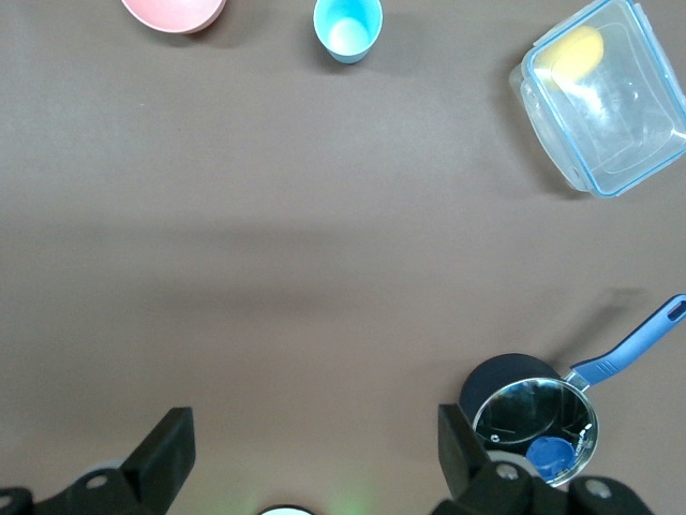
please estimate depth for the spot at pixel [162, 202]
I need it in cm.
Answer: Approximately 58.3 cm.
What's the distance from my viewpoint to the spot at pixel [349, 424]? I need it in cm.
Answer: Around 64.7 cm.
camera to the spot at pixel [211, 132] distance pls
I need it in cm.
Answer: About 56.2 cm from the camera.
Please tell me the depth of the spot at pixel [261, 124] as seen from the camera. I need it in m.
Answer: It's about 0.559 m away.
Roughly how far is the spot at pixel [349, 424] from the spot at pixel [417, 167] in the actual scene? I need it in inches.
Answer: That's roughly 15.8 in.
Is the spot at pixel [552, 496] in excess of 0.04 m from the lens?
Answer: yes
